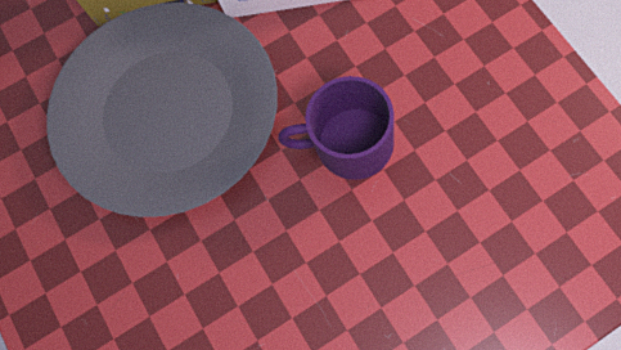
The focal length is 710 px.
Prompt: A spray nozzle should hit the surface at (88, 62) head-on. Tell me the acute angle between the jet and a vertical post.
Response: 22 deg

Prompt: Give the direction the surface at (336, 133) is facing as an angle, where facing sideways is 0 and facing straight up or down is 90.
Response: 90 deg

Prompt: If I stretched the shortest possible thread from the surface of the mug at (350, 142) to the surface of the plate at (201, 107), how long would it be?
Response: 1.9 cm

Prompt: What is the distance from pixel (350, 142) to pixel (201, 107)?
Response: 16.9 cm

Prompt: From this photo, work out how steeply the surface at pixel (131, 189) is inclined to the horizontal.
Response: 21 deg

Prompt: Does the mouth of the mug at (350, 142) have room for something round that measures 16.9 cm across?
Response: nope

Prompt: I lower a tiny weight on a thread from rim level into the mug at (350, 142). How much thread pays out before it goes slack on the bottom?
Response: 7.1 cm

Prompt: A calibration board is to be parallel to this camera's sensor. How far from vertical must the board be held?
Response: 71 deg

